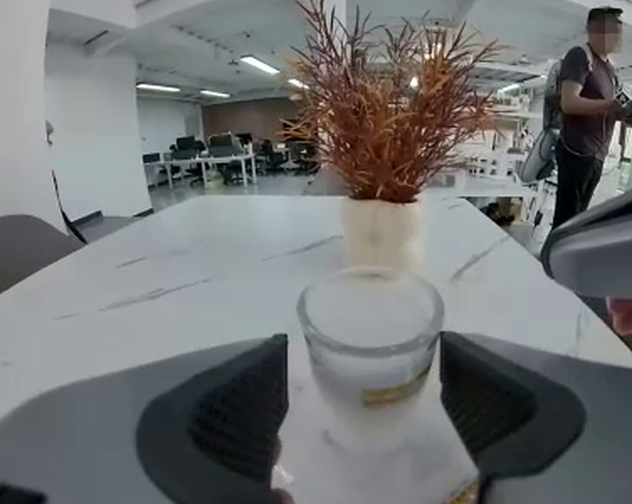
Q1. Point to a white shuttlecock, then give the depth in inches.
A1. Not in frame.

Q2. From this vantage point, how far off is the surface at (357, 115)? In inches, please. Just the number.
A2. 7

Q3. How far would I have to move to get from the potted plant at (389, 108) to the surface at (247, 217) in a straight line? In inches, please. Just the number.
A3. 14

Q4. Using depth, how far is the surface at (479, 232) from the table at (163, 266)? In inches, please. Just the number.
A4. 18

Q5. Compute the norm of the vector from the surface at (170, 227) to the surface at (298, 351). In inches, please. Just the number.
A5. 15

